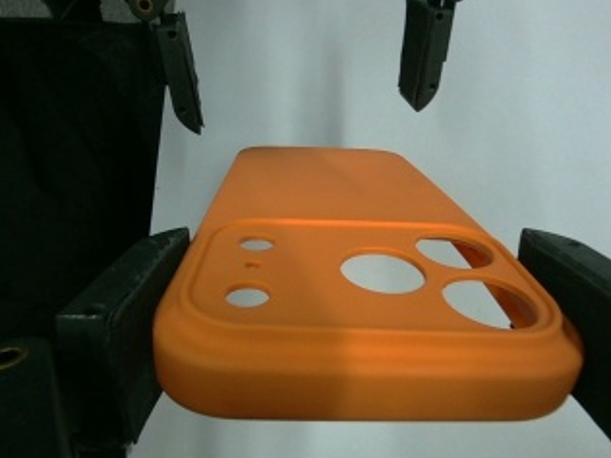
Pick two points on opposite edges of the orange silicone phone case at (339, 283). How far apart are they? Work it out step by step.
True size ≈ 6.7 cm
Edges: (173, 283), (536, 283)
Size in the image = 536 - 173 = 363 px
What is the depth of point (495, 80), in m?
0.289
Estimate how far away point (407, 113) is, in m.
0.275
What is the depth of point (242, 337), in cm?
6.2
